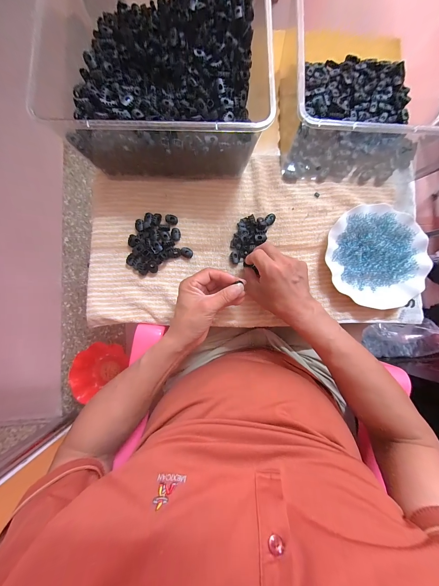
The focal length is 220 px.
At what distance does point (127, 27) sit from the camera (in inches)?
14.36

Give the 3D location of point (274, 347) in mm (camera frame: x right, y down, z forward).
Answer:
(111, 110, 439)

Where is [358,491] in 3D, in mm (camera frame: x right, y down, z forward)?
(133, 190, 209)

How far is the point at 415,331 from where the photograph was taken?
0.77 meters

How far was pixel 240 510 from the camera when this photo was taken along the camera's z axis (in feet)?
0.62

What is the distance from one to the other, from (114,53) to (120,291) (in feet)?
1.33

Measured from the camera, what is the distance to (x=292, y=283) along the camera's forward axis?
0.32 m

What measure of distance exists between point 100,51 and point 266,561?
0.68 metres

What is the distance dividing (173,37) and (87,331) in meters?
0.87

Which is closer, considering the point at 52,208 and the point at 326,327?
the point at 326,327

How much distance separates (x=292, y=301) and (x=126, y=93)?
0.43 metres

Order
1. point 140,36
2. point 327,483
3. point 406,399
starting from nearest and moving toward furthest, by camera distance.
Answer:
point 327,483 < point 406,399 < point 140,36

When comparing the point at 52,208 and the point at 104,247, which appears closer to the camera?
the point at 104,247

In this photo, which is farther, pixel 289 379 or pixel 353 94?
pixel 353 94

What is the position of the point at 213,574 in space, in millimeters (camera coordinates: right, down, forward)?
(-4, 199, 155)

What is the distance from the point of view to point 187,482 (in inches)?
8.09

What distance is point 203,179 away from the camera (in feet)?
1.34

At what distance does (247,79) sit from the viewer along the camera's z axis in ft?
1.16

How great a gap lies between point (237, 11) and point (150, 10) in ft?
0.49

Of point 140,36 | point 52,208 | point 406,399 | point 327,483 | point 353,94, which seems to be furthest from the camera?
point 52,208

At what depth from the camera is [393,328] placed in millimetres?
828

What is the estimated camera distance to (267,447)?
239 mm

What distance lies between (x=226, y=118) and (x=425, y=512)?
21.27 inches
